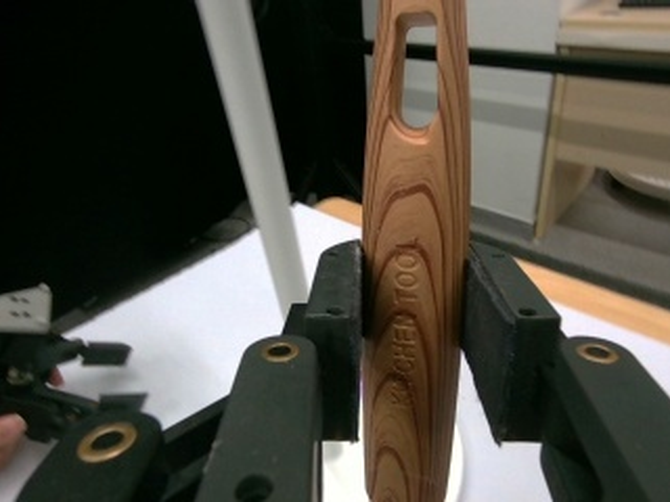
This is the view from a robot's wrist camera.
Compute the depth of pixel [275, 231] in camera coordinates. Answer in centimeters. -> 24.9 centimeters.
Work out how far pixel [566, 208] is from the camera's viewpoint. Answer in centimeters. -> 171.4 centimeters.
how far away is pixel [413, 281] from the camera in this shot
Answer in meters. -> 0.094 meters.
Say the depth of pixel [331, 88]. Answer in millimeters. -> 1432 millimeters.
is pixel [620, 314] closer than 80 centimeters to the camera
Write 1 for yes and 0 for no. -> 1
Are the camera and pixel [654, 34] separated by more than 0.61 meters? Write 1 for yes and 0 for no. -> 1
